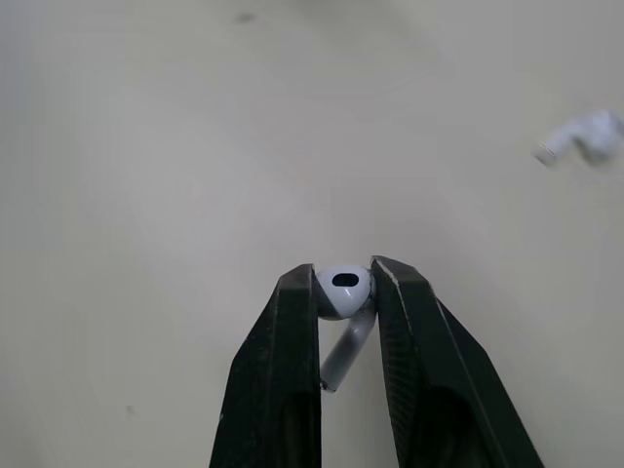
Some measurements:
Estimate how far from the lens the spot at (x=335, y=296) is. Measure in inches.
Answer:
It's about 3.5 inches away.
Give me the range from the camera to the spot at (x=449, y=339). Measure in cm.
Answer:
Estimated at 6.6 centimetres.
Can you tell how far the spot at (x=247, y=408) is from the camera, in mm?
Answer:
Depth: 59 millimetres.
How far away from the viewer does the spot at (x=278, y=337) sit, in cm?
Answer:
Looks like 6.8 centimetres.
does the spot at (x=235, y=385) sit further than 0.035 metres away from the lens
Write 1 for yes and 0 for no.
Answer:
1
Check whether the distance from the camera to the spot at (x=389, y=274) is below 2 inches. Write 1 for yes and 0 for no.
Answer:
0
